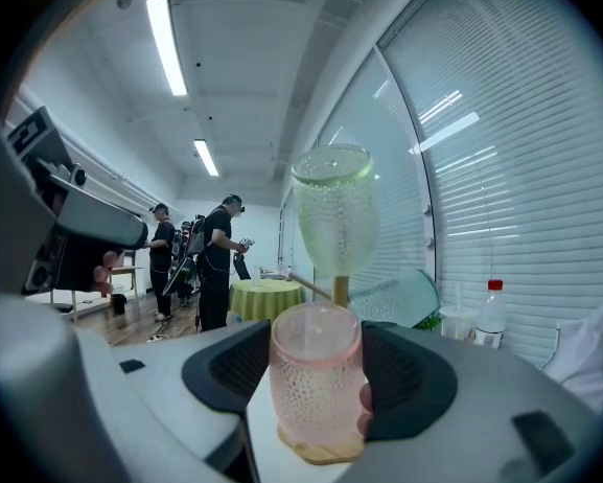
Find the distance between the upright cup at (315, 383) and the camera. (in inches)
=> 2.8 in.
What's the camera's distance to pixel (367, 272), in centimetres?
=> I'd say 72.4 cm.
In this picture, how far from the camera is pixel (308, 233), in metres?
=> Roughly 0.122 m from the viewpoint.
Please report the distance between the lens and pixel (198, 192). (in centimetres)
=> Pixel (198, 192) sits about 399.2 cm away.
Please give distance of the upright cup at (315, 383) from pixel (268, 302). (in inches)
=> Somewhere around 58.1 in.
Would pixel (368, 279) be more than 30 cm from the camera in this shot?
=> Yes
